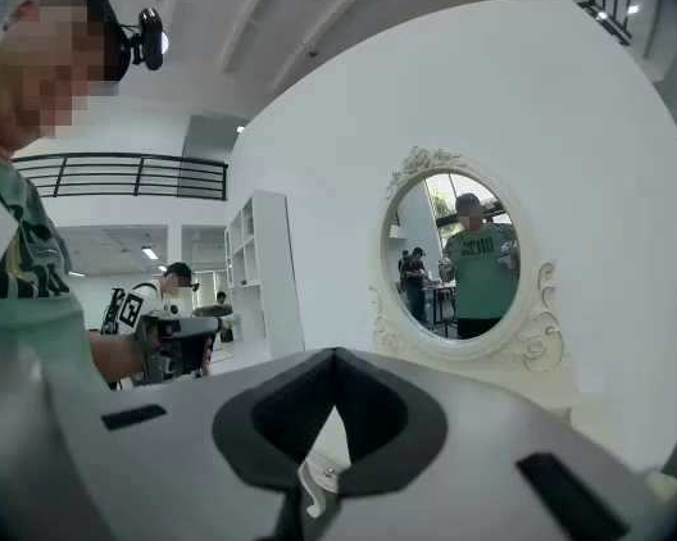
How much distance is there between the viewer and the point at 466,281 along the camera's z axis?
0.56 m

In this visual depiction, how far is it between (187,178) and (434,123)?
4.23 metres

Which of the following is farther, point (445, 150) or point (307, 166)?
point (307, 166)

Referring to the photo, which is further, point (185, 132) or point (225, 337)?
point (185, 132)

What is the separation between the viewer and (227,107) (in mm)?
3073

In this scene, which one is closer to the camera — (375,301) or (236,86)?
(375,301)

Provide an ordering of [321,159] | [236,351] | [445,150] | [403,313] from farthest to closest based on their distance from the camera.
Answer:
[236,351]
[321,159]
[403,313]
[445,150]

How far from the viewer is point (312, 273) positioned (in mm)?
1137

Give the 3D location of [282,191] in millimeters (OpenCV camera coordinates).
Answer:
(-430, -604, 1384)

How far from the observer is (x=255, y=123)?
1922 mm

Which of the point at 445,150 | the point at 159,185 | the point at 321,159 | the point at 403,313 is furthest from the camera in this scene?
the point at 159,185

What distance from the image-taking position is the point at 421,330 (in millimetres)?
669

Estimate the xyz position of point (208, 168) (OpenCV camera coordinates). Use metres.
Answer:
(-2.632, -2.025, 3.155)

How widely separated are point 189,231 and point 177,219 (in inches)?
11.92

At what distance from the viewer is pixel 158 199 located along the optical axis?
7.653 feet

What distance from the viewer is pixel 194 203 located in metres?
2.70

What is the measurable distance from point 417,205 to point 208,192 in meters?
3.96

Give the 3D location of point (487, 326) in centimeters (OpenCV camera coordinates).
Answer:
(45.2, 17.5, 49.9)

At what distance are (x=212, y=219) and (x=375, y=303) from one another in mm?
3236

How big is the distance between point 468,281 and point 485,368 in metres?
0.28

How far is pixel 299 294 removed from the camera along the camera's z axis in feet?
4.16

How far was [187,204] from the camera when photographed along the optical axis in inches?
103.69

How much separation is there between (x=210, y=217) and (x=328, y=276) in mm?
2939
